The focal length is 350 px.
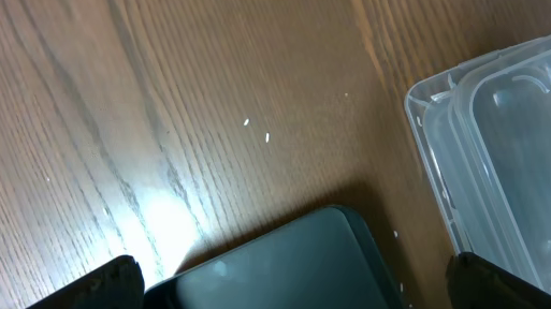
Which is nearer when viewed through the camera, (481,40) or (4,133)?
(481,40)

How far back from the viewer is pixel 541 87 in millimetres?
278

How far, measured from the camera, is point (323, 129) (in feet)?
0.960

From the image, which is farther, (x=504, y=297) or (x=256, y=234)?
(x=256, y=234)

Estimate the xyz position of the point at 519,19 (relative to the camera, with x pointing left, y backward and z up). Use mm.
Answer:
(-208, -283, 115)

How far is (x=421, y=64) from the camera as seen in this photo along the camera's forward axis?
0.943 ft

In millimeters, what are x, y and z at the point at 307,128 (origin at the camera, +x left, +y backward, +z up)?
(-27, -293, 22)

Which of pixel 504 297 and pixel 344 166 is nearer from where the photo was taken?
pixel 504 297

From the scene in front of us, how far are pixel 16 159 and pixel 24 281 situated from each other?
10.5 centimetres

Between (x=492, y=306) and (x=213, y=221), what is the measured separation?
251 mm

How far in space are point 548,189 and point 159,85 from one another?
34.0cm

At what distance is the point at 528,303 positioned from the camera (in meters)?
0.062

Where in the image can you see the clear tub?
(537,160)

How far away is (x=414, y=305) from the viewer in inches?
11.51

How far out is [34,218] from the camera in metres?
0.306

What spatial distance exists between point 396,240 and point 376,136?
0.090 m

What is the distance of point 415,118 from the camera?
0.288 m

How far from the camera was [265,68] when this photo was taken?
0.293 m
